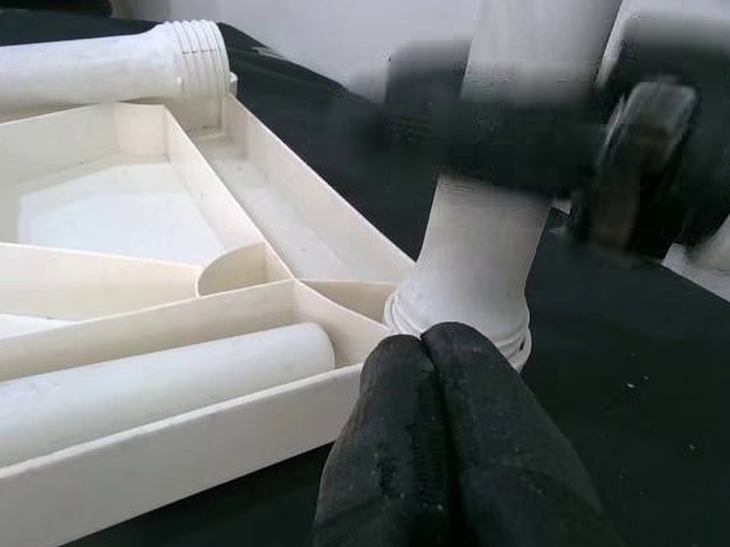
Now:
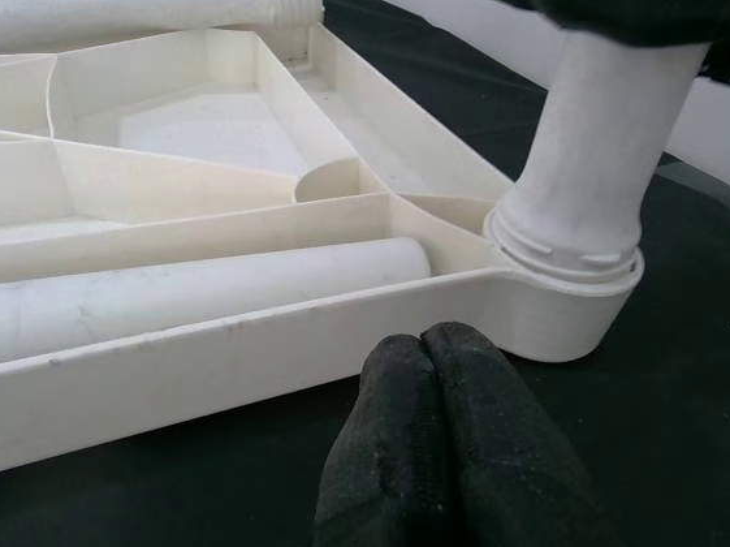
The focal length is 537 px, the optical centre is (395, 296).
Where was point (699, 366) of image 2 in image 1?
[594, 428]
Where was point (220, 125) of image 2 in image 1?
[128, 200]
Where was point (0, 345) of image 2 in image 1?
out of view
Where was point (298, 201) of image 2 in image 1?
[200, 294]
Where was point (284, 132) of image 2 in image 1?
[195, 206]
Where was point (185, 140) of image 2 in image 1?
[89, 217]
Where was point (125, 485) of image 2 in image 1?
out of view
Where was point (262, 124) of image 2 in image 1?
[172, 198]
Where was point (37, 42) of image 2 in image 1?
out of view
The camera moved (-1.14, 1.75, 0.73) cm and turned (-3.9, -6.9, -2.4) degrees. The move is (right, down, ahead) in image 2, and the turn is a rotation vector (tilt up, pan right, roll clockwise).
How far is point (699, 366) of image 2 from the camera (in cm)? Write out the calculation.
Same point in image 1: (594, 428)
Lens distortion: small
With the camera's turn undone = (594, 428) rotated by (3.9, 6.9, 2.4) degrees = (662, 406)
Parallax in y = 406 - 366 = 40 px
Pixels from centre = 406 - 296 = 110 px
Depth = (focal length × move down - pixels from centre × move ahead) / parallax = (537 × 1.75 - 110 × 0.73) / 40 = (939.75 - 80.3) / 40 = 859.45 / 40 = 21.5 cm
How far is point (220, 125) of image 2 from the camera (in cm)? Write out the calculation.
Same point in image 1: (128, 200)
Lens distortion: small
With the camera's turn undone = (128, 200) rotated by (3.9, 6.9, 2.4) degrees = (206, 158)
Parallax in y = 158 - 125 = 33 px
Pixels from centre = 158 - 296 = -138 px
Depth = (focal length × move down - pixels from centre × move ahead) / parallax = (537 × 1.75 - (-138) × 0.73) / 33 = (939.75 - (-100.74)) / 33 = 1040.49 / 33 = 31.5 cm
